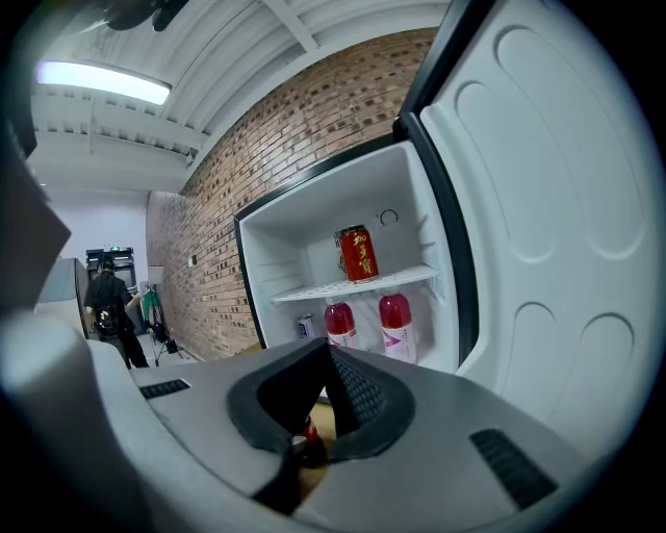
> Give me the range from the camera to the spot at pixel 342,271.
45.1 centimeters
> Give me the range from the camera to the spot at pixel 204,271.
119.6 centimeters
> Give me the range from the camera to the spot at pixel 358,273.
30.1 centimeters
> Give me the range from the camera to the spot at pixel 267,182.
79.2 centimeters
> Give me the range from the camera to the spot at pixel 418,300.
35.0 centimeters
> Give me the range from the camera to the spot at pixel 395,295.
30.0 centimeters
